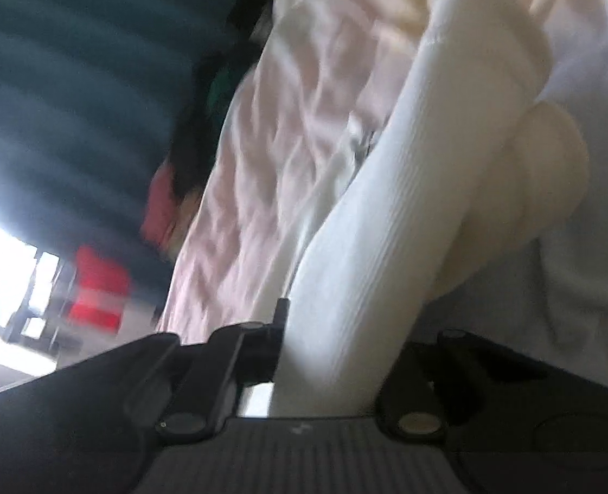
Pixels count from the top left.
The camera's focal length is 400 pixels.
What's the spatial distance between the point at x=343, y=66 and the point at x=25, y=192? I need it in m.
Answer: Best guess: 1.59 m.
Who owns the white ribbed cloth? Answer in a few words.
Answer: Can't tell from the photo.
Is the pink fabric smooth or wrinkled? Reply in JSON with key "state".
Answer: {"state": "wrinkled"}
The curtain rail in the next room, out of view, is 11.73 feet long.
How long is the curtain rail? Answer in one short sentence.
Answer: The curtain rail is 11.73 feet long.
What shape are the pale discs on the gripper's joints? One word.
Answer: Round
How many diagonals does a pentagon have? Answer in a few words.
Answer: Five diagonals.
